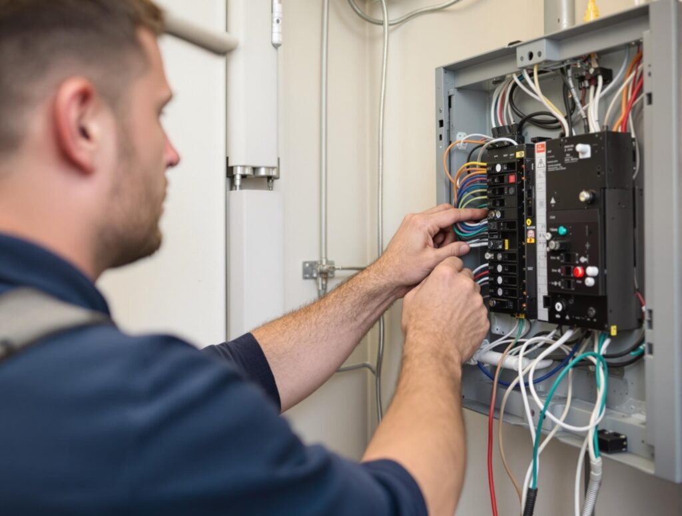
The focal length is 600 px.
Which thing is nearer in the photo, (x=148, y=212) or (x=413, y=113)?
(x=148, y=212)

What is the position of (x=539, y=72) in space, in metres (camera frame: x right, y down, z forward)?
(0.40, -0.37, 1.20)

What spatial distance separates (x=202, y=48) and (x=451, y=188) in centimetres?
71

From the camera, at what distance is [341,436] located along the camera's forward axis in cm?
185

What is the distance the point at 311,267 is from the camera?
177cm

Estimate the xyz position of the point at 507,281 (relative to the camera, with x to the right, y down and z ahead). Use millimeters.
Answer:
(330, 46, 1185)

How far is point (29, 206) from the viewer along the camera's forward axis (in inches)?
24.8

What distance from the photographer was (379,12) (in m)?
1.87

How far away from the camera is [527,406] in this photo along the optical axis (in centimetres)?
111

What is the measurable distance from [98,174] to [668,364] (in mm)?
877

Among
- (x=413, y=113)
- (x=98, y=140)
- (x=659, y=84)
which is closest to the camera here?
(x=98, y=140)

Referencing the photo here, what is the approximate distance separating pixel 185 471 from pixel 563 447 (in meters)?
1.08

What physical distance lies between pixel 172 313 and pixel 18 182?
0.84 meters

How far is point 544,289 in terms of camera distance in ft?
3.69

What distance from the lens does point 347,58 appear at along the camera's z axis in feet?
6.06

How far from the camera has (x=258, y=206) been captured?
154cm

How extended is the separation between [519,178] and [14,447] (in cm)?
95

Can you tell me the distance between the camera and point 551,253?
3.62ft

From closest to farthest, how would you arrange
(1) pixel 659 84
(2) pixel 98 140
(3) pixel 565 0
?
(2) pixel 98 140
(1) pixel 659 84
(3) pixel 565 0

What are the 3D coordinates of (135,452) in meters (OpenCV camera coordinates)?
(-0.17, 0.16, 0.49)

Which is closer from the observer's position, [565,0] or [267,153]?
[565,0]

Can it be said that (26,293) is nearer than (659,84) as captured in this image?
Yes

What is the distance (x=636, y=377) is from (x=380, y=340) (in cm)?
82
